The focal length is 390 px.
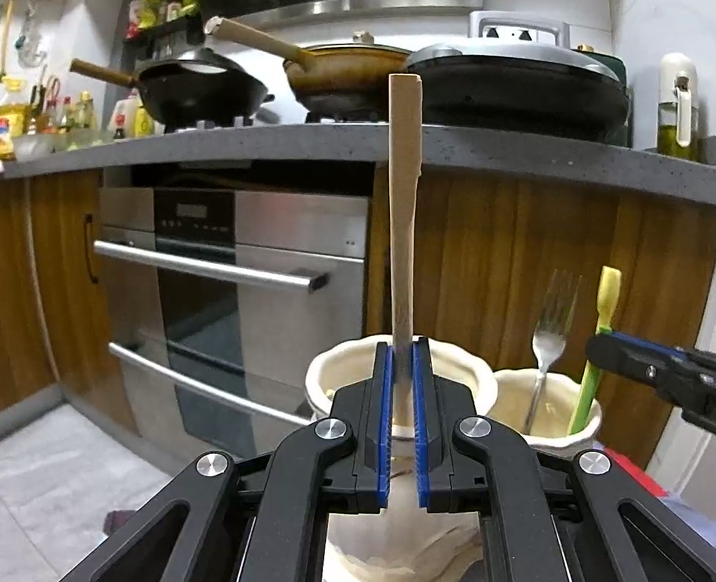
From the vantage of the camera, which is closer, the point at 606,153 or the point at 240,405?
the point at 606,153

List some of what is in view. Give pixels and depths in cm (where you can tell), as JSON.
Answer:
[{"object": "metal fork", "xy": [549, 347], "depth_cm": 23.2}, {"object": "wooden utensil", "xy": [406, 195], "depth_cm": 9.8}, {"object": "tulip-shaped utensil", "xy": [609, 296]}]

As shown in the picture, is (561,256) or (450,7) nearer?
(561,256)

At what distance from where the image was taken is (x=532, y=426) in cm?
22.6

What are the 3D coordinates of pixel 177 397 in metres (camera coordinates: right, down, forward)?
(-0.363, 0.214, 0.691)

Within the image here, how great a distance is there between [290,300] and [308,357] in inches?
3.39

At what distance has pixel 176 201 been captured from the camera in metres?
0.563

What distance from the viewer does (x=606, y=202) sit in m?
0.352

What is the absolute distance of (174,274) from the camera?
0.601m

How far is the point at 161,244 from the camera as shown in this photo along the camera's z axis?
59.6 centimetres

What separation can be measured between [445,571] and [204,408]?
591 mm

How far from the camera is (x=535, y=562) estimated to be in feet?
0.145

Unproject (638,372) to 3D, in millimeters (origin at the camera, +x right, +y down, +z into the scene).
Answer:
(127, 41, 141)

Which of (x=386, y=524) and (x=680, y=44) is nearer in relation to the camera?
(x=386, y=524)

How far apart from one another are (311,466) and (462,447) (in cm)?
3.2

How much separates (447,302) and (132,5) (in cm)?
151.6

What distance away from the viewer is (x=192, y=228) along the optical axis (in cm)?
56.1

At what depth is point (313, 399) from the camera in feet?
0.495
